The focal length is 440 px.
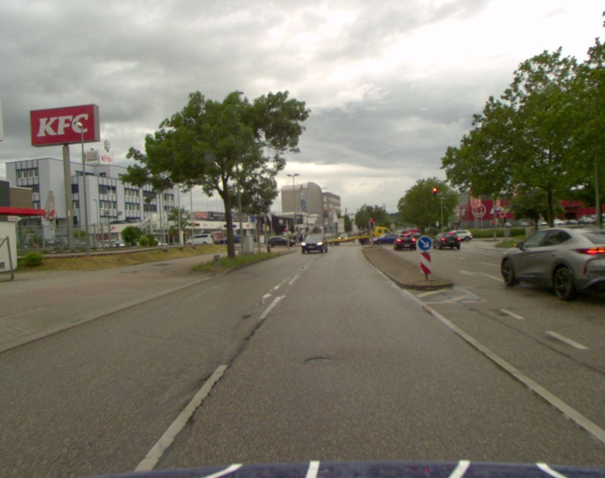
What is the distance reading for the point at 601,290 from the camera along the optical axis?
798cm

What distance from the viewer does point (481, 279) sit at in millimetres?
14646

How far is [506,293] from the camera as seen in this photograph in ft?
37.5

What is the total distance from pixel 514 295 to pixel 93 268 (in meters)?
19.9

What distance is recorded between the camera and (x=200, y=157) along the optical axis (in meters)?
19.2

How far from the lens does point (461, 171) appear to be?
107 feet

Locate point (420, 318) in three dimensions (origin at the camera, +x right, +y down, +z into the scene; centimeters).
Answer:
(232, 155, 858)

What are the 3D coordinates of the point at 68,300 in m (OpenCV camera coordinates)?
(-6.07, 1.61, 11.74)

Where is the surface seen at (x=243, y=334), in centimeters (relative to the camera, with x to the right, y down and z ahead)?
(-101, 165, 766)

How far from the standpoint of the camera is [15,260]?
22328 millimetres

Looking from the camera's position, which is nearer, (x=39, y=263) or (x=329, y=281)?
(x=329, y=281)

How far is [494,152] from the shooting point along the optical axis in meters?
30.5

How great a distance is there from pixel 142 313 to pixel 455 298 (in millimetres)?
7567

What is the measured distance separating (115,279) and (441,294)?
12.5 m

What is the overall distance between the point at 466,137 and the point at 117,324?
94.6 ft

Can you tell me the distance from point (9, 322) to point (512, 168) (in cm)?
2978

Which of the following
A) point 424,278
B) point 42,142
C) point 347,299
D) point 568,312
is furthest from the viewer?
point 42,142

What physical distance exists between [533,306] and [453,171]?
81.4ft

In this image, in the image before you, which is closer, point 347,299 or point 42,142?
point 347,299

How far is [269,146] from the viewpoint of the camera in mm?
24172

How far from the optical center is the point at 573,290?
8.90 meters

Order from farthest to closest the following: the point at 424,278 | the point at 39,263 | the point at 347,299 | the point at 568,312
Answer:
the point at 39,263 → the point at 424,278 → the point at 347,299 → the point at 568,312

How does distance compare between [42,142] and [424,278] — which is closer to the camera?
[424,278]
